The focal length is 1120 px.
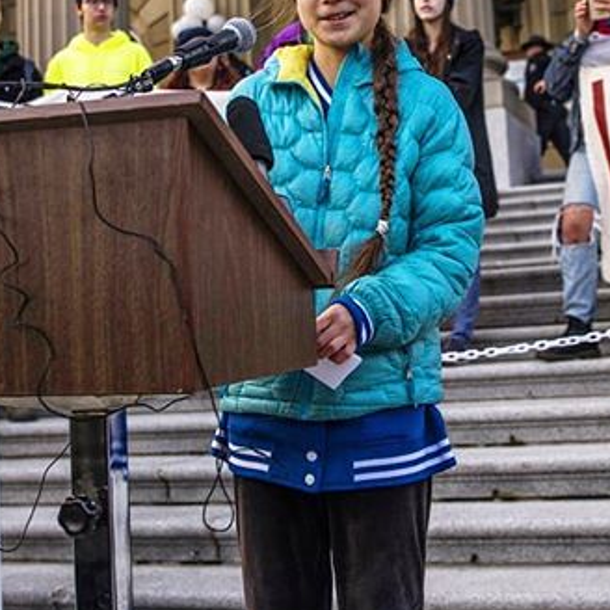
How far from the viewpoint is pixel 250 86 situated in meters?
2.37

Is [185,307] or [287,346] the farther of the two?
[287,346]

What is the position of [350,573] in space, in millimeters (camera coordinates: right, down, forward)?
(91, 518, 2237)

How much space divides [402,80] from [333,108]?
0.16m

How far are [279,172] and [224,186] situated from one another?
22.2 inches

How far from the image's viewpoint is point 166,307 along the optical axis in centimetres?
162

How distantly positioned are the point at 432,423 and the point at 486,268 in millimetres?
5408

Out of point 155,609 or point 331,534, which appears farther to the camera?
point 155,609

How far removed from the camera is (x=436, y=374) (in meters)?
2.30

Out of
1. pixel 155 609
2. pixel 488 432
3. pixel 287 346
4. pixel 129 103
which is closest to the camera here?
pixel 129 103

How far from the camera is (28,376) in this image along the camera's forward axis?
170cm

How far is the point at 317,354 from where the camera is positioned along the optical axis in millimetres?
2009

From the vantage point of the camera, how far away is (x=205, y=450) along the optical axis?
19.6 ft

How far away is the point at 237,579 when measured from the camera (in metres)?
4.63

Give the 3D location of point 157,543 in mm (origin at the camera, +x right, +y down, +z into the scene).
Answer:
(-634, 1027, 5055)

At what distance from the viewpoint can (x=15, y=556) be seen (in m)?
5.38

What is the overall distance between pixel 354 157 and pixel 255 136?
10.2 inches

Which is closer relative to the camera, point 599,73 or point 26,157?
point 26,157

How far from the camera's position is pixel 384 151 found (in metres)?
2.21

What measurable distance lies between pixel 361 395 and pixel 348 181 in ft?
1.38

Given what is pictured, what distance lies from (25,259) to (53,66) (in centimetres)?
576

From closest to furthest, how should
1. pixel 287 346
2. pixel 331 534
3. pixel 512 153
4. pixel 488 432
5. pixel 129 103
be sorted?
pixel 129 103
pixel 287 346
pixel 331 534
pixel 488 432
pixel 512 153

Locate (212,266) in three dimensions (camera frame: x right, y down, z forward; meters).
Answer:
(-0.14, -0.06, 1.70)
